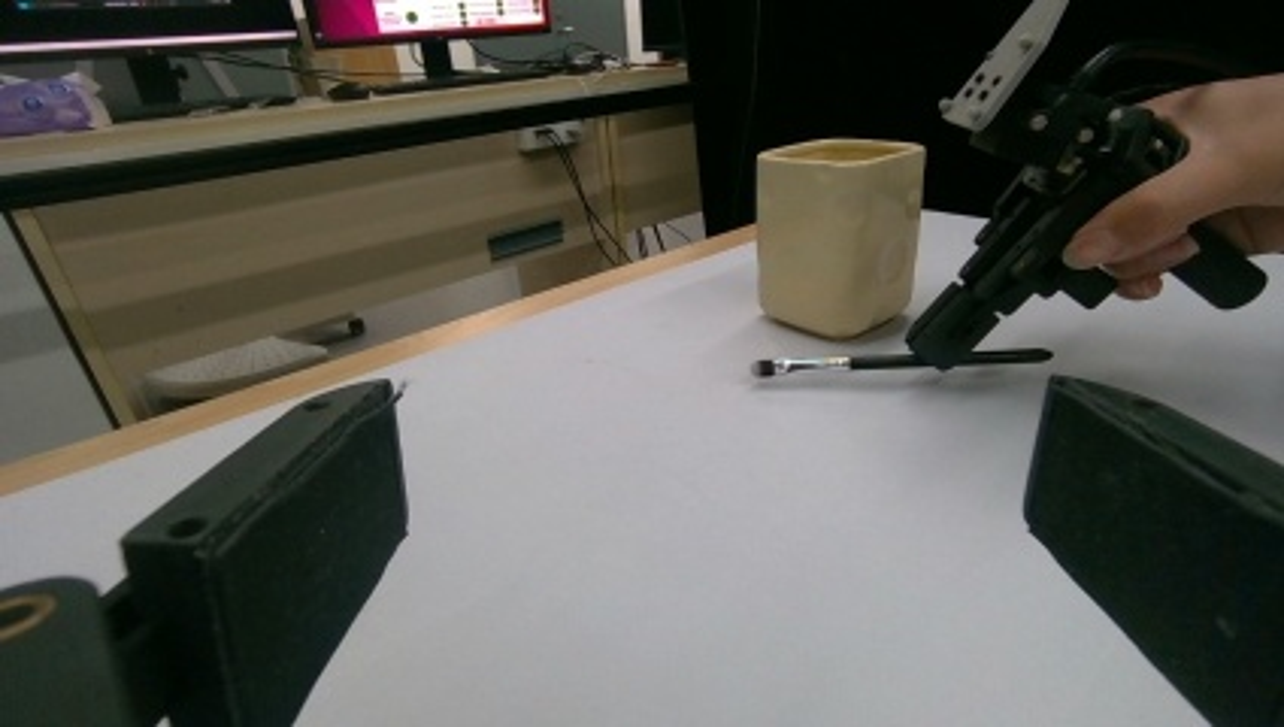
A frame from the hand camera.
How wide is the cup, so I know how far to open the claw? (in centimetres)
approximately 9.5 cm
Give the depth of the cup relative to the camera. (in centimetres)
approximately 36.4 cm
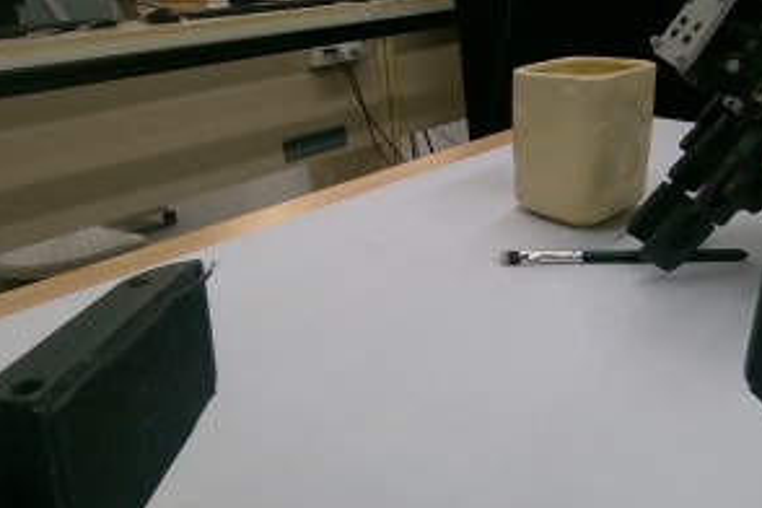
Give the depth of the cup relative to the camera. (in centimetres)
approximately 36.7 cm
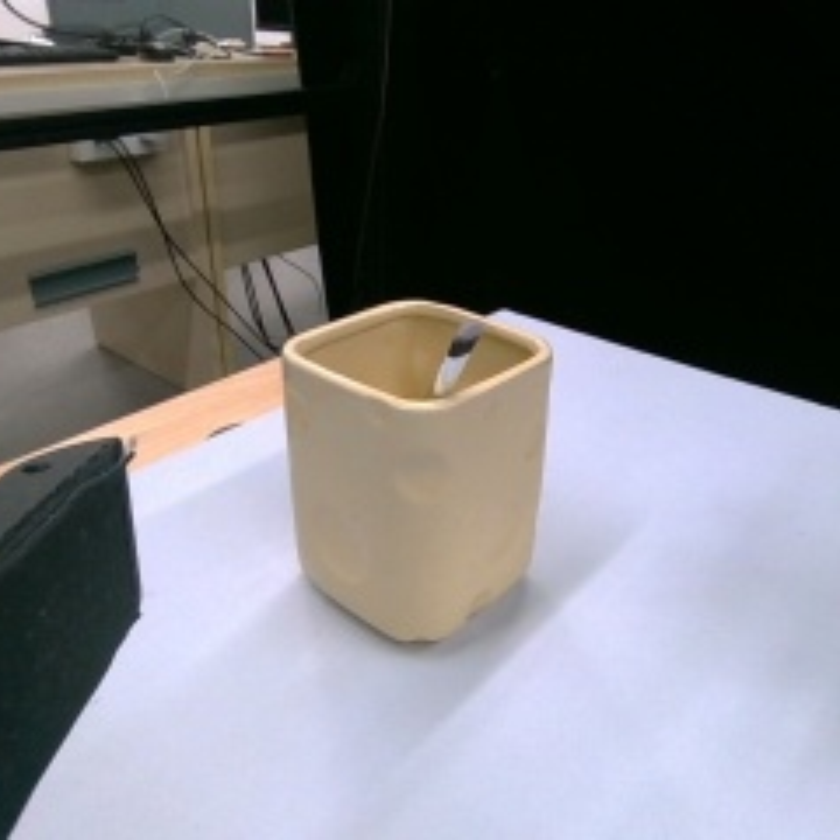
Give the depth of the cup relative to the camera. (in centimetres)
approximately 25.0 cm
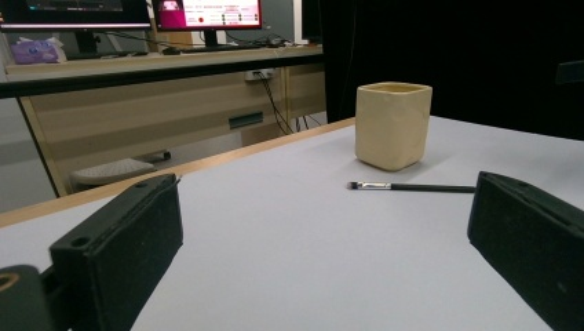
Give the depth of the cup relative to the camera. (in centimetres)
approximately 37.3 cm
